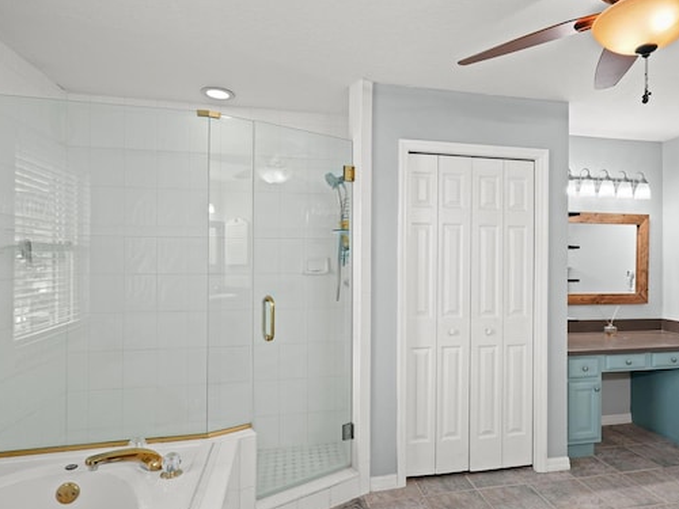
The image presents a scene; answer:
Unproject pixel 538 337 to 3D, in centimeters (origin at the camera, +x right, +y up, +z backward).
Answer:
(135, -56, -310)

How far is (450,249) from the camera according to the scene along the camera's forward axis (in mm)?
3023

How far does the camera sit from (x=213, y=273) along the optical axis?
8.36ft

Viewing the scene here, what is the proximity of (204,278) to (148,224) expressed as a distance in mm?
382

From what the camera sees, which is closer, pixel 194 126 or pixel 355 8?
pixel 355 8

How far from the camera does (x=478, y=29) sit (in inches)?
87.2

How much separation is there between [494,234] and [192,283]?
6.23ft

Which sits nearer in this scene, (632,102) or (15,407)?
(15,407)

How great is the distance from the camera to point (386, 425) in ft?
9.61

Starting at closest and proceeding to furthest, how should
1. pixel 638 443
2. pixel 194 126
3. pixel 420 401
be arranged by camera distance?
pixel 194 126
pixel 420 401
pixel 638 443

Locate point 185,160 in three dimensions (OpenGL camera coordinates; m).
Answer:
(-0.80, 0.49, -2.54)

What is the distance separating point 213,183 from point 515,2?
5.49 ft

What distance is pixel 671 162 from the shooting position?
4.00 m

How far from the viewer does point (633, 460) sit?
3.19 m

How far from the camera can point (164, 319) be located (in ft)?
8.21

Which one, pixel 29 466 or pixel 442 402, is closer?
pixel 29 466

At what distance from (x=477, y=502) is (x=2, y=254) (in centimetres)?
277

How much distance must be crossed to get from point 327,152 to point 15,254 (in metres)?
1.65

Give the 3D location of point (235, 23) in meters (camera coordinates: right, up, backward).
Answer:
(-0.48, 1.07, -2.27)

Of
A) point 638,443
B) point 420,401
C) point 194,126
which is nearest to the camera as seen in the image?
point 194,126

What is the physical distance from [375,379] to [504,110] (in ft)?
6.42

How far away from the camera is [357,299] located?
2.90 m

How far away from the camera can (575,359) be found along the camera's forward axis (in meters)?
3.25
